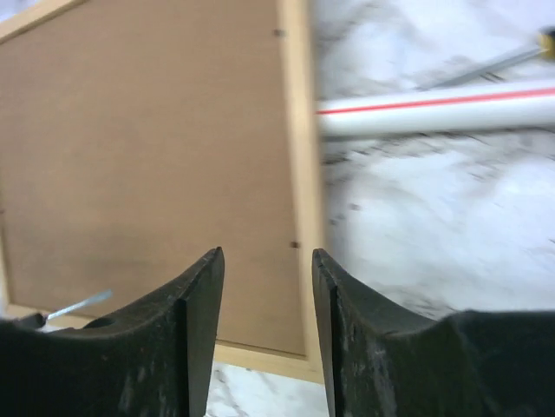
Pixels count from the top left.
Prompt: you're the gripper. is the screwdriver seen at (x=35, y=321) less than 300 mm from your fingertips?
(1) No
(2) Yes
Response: 2

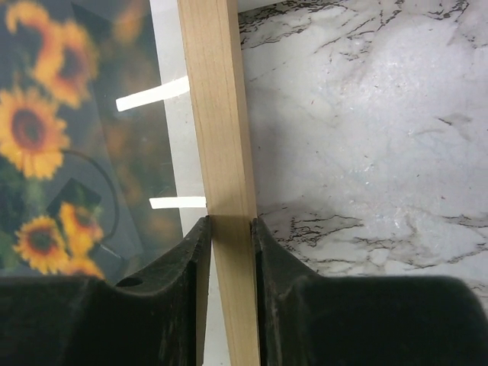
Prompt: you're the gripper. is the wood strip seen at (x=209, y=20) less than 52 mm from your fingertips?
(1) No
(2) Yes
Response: 1

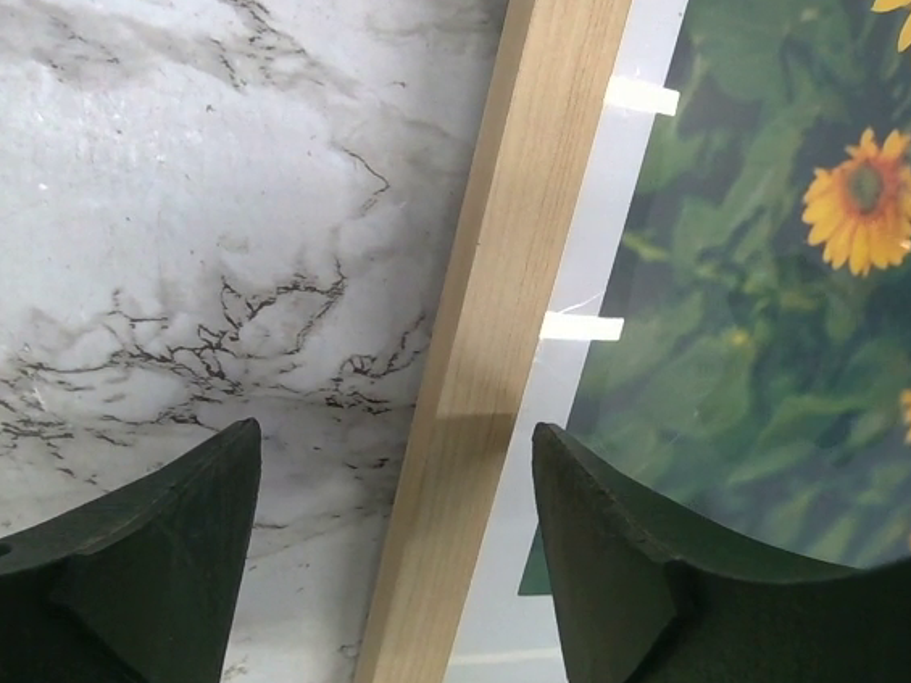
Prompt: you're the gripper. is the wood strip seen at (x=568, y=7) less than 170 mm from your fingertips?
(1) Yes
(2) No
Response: 1

